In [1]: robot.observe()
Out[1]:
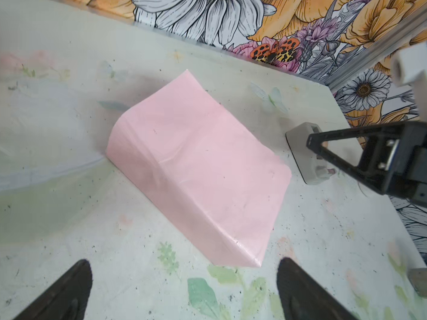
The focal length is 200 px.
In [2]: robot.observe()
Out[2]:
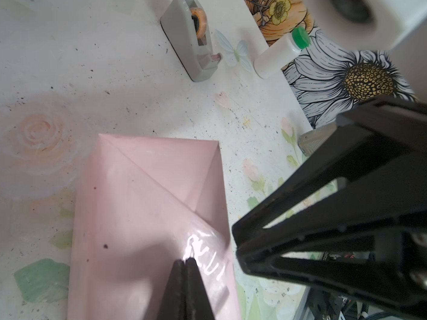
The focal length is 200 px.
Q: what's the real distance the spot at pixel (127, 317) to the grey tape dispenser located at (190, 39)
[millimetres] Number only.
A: 332
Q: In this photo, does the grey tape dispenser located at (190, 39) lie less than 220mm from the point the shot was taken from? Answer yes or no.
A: no
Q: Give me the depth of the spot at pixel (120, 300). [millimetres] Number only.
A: 81
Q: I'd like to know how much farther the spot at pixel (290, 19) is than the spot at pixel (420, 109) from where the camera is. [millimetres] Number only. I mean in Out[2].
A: 480
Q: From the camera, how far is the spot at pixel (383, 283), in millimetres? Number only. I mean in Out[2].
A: 101
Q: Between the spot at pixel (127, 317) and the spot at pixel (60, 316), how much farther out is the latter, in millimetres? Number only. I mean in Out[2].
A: 76
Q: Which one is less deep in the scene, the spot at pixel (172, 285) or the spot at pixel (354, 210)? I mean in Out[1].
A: spot at pixel (172, 285)
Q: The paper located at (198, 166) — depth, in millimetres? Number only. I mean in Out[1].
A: 223
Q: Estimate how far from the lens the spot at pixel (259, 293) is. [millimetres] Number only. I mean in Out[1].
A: 291
